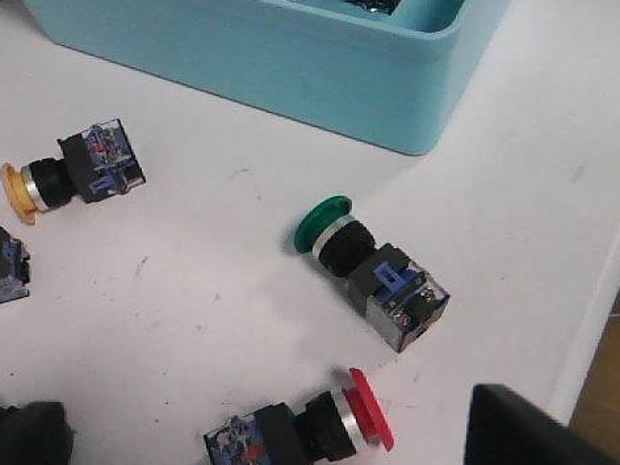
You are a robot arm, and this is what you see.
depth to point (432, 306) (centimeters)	29.5
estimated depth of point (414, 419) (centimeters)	30.1
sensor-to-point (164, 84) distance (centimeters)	42.8
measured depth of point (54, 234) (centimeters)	38.1
